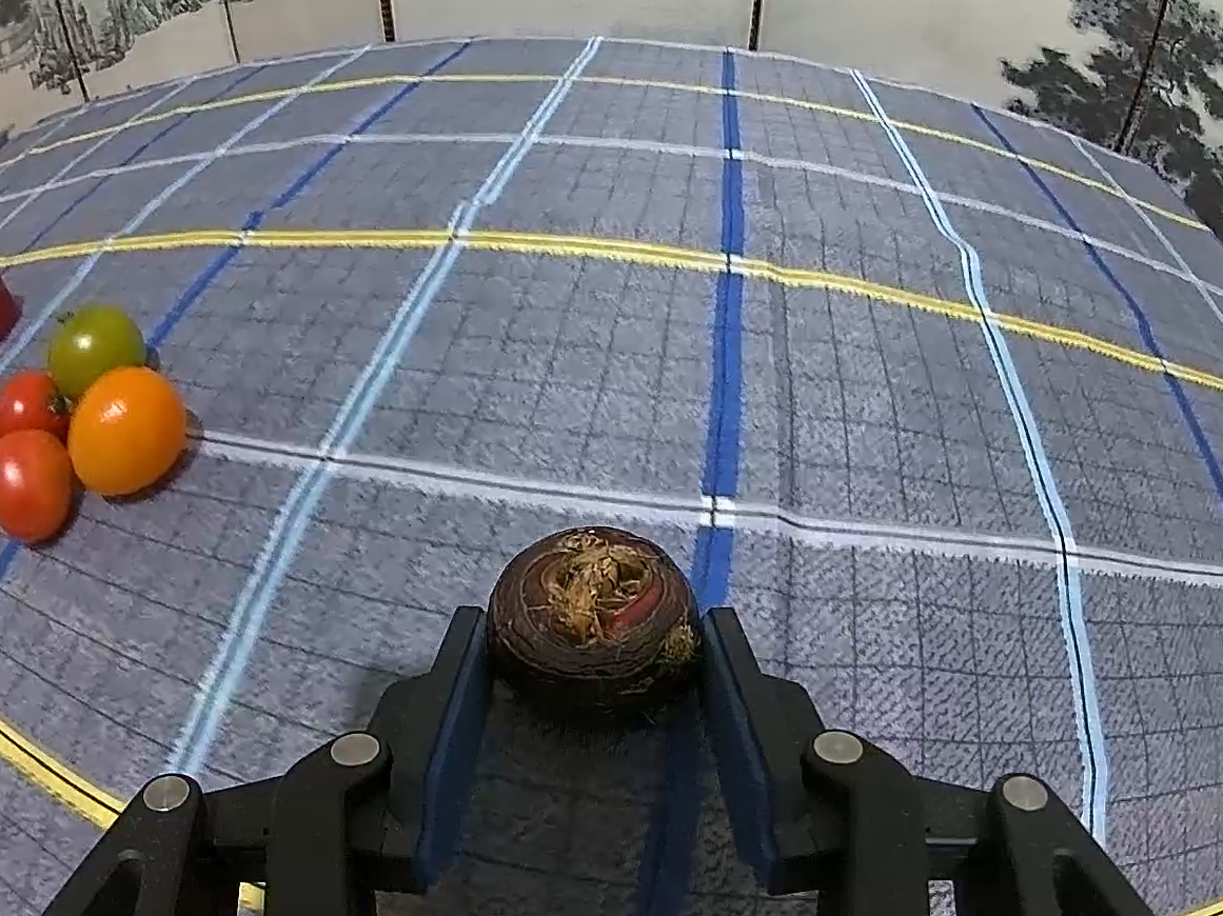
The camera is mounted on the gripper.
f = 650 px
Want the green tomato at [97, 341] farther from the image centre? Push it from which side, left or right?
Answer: right
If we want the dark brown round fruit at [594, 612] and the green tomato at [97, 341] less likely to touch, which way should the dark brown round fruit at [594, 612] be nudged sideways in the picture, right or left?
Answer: right
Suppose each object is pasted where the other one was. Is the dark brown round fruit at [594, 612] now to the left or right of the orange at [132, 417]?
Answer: left
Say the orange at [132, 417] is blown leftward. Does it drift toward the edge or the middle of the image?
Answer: the edge
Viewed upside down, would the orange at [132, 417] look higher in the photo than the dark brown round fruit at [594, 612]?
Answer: no
